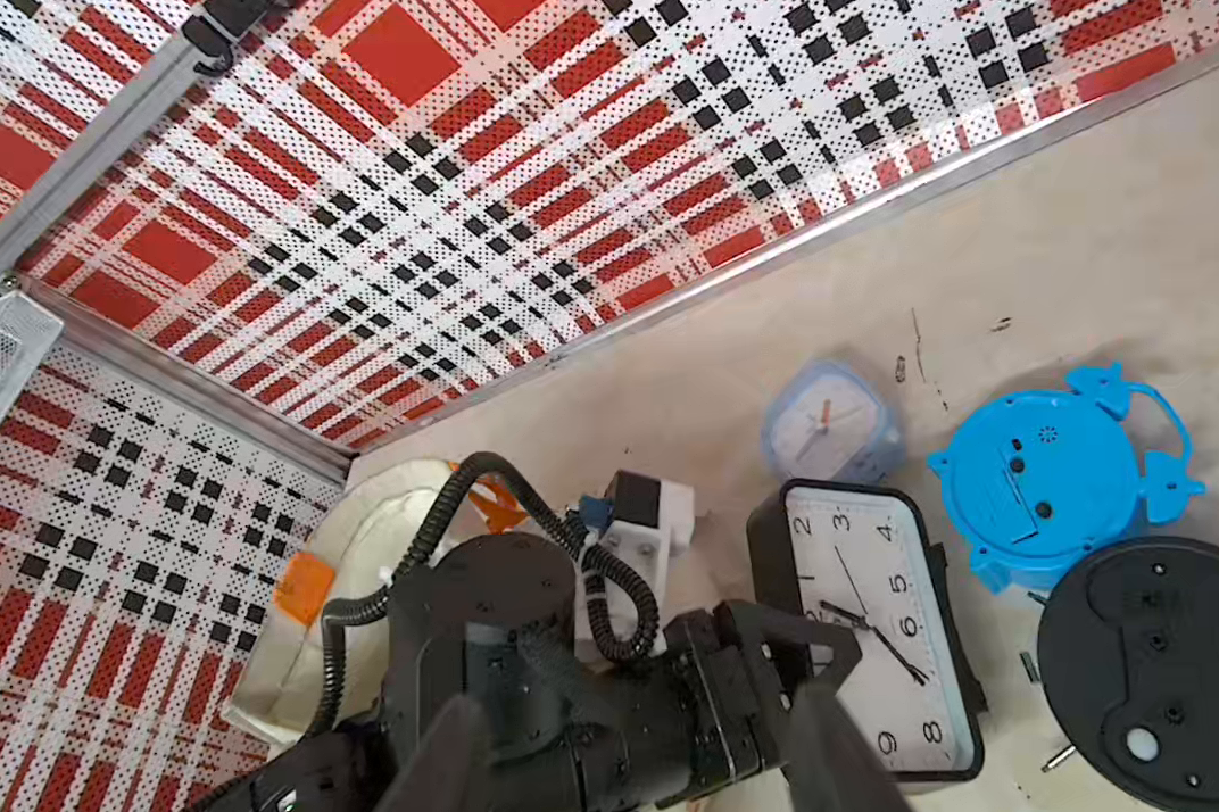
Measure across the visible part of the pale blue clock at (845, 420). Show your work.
True span: about 10.6 cm
Endpoints: (764, 420), (900, 420)
Span in the image = 900 - 764 = 136 px
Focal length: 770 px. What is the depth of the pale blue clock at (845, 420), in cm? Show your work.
Depth = focal length * true span / span in the image = 770 * 10.6 / 136 = 60.0 cm
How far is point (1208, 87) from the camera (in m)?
0.57
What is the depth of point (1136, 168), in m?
0.57
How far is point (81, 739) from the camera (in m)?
0.75
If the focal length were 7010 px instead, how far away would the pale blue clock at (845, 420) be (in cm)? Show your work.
Depth = focal length * true span / span in the image = 7010 * 10.6 / 136 = 546.4 cm
